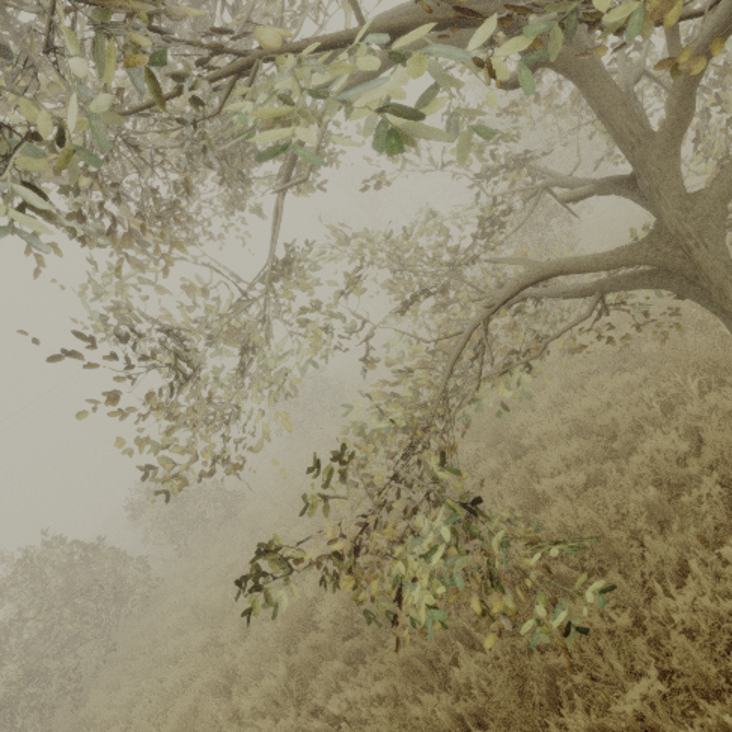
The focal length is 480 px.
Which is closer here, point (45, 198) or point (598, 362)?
point (45, 198)

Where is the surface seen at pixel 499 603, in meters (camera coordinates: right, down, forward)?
(0.83, 1.49, 2.99)

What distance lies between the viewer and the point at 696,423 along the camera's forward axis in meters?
5.14

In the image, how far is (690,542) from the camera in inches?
164

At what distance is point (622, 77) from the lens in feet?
14.1

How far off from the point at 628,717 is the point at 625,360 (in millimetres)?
5958

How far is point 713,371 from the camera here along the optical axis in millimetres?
5625

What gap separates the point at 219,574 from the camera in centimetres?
1128

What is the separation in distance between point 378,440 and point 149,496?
41.8 feet

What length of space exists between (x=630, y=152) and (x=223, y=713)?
7513mm

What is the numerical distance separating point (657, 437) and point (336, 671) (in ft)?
14.7

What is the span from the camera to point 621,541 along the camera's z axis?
4559 millimetres

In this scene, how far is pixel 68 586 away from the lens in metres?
11.7

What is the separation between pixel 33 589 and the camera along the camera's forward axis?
36.9 feet

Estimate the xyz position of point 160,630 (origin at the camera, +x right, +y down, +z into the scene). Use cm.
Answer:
(-475, 611, 1087)

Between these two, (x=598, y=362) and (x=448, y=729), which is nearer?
(x=448, y=729)

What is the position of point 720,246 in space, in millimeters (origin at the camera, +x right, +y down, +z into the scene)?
(2636, -882, 3652)

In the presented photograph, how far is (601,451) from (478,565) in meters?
3.46

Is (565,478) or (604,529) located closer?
(604,529)

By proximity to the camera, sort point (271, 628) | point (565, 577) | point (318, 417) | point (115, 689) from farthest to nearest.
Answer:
point (318, 417) > point (115, 689) > point (271, 628) > point (565, 577)

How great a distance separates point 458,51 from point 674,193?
2868 mm

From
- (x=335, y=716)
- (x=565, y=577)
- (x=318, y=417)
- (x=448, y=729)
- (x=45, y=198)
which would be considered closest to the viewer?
(x=45, y=198)

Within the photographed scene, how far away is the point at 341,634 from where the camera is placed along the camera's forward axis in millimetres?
5993
